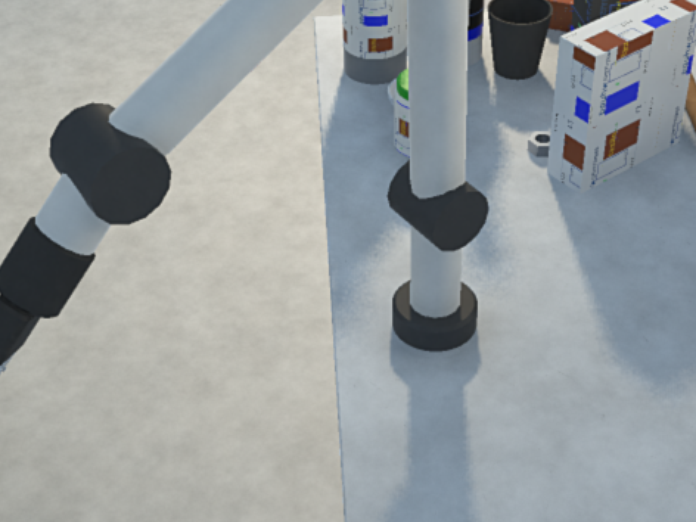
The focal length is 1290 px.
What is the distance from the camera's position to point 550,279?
1.435 m

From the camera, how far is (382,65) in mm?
1728

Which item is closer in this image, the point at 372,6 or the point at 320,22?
the point at 372,6

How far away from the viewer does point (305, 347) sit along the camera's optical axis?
248.0cm

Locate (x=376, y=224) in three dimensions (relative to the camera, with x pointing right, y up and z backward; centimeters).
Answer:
(3.4, 4.3, -151.6)

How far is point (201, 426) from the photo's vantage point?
2.329 meters

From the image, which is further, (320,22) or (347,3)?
(320,22)

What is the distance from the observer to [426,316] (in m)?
1.343

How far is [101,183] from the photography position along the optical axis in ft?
3.167

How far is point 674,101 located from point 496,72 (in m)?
0.280

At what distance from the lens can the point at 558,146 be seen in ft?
5.074

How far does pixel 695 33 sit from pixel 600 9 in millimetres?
148

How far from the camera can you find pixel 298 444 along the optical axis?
229.2cm

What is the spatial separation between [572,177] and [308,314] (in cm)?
108.0

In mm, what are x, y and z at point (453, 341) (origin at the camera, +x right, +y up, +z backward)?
(110, -84, -1342)

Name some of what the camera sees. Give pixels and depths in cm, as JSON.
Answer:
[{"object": "cup", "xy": [518, 40], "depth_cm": 169.7}, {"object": "box", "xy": [621, 89], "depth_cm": 148.9}]

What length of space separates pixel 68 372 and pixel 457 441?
1346 mm
